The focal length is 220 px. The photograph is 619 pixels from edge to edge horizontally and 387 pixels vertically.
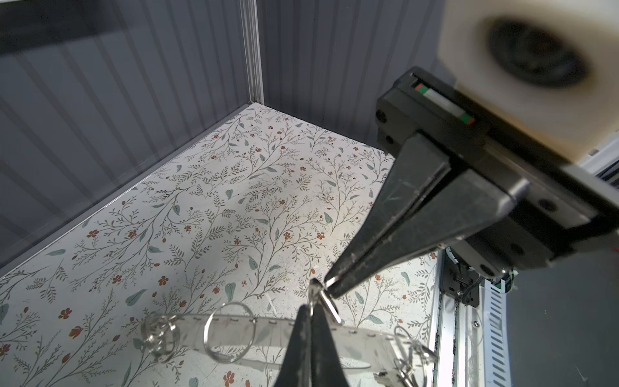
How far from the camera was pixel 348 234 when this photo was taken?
1.636 feet

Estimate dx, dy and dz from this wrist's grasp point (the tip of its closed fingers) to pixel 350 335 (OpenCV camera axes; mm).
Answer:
(21, 15, 13)

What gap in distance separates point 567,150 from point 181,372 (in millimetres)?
460

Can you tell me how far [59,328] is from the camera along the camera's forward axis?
0.344 metres

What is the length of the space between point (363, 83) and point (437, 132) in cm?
64.3

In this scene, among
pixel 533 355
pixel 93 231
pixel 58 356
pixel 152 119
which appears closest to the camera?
pixel 58 356

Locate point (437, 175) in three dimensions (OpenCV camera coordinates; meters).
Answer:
(0.055, -0.007, 0.093)

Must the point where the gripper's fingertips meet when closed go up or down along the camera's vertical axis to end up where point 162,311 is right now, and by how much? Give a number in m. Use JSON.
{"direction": "down", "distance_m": 0.138}

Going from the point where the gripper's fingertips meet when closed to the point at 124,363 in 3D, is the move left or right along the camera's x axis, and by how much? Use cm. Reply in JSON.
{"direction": "left", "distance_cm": 27.7}

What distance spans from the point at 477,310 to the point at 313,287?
468mm

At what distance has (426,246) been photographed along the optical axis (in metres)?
0.090

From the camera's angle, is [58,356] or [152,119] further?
[152,119]

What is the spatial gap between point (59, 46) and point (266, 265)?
50.9cm

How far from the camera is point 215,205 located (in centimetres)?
51.7

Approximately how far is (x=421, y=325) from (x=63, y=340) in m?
0.588

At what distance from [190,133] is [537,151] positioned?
0.765 metres

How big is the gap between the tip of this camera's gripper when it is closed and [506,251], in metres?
0.104

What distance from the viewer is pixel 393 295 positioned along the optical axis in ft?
1.381

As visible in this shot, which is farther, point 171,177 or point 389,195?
point 171,177

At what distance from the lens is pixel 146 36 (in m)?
0.476

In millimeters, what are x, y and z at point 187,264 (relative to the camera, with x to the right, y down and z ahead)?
(-239, 130, 425)

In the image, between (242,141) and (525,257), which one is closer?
(525,257)

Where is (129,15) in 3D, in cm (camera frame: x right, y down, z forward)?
(-36.3, -33.6, 43.7)

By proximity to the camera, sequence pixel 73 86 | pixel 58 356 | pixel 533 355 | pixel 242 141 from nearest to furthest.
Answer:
1. pixel 58 356
2. pixel 533 355
3. pixel 73 86
4. pixel 242 141

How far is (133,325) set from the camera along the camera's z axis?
13.99 inches

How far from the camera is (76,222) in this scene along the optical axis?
1.507 feet

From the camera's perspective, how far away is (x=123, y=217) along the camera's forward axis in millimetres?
476
